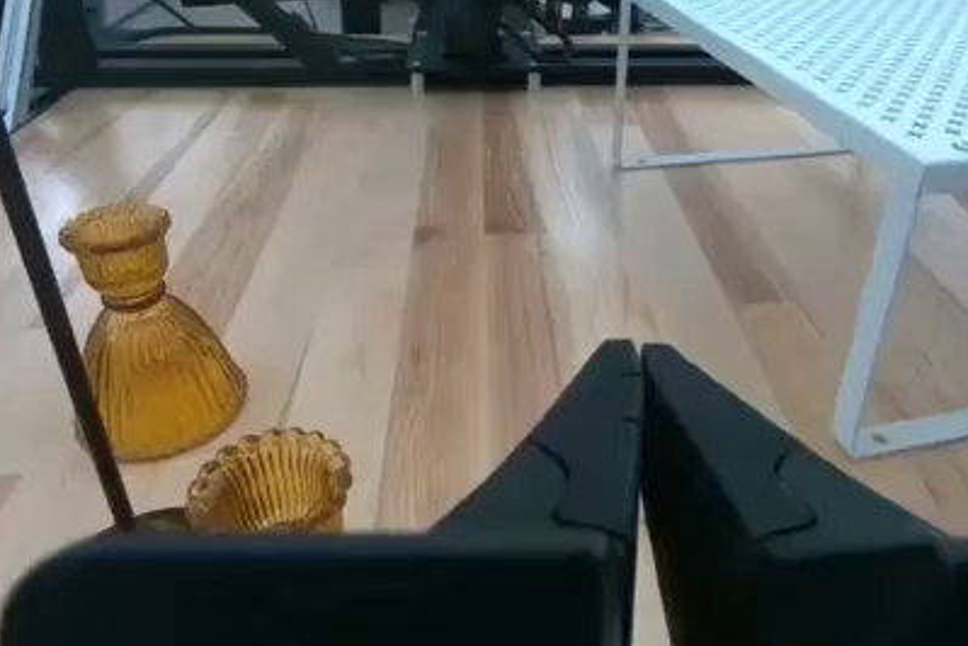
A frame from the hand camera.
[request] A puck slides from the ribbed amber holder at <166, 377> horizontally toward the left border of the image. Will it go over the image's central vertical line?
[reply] no
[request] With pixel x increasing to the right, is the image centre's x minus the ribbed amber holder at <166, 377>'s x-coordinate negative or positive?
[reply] positive
